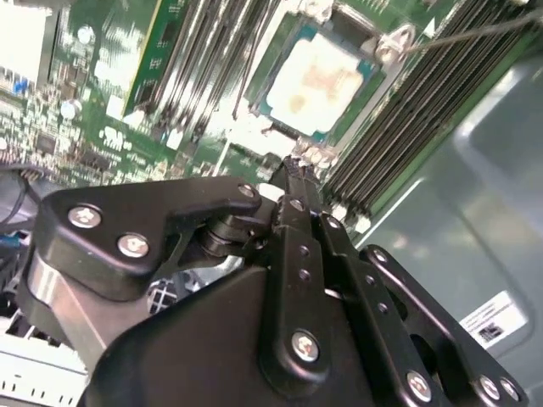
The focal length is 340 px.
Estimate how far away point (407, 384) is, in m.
0.065
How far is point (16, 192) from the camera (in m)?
0.239
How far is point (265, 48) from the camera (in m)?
0.180
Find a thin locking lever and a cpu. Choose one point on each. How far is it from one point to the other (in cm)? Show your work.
Thin locking lever: pixel (475, 32), depth ~ 17.4 cm
Cpu: pixel (322, 76), depth ~ 18.3 cm
Difference in the image plane ~ 8.2 cm
Depth difference = 18.3 - 17.4 = 0.9 cm
Distance = sqrt(difference in the image plane**2 + depth difference**2) = sqrt(8.2**2 + 0.9**2) = 8.2 cm
